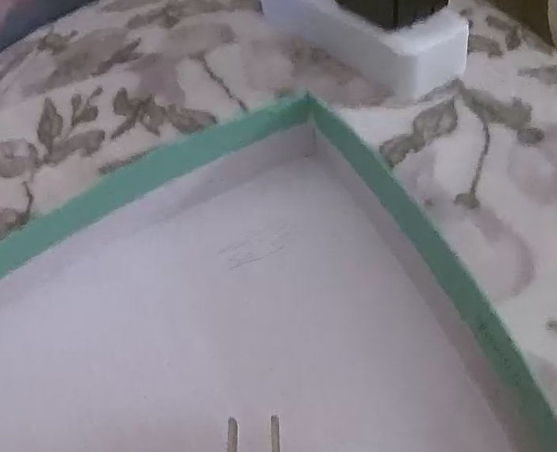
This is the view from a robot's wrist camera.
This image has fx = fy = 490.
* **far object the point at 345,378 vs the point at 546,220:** point at 546,220
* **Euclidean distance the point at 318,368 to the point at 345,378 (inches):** 0.4
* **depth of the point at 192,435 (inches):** 5.5
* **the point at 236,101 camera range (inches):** 9.1
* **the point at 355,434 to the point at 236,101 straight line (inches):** 6.4
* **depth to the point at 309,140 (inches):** 7.6
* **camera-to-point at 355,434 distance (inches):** 5.2
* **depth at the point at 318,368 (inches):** 5.8
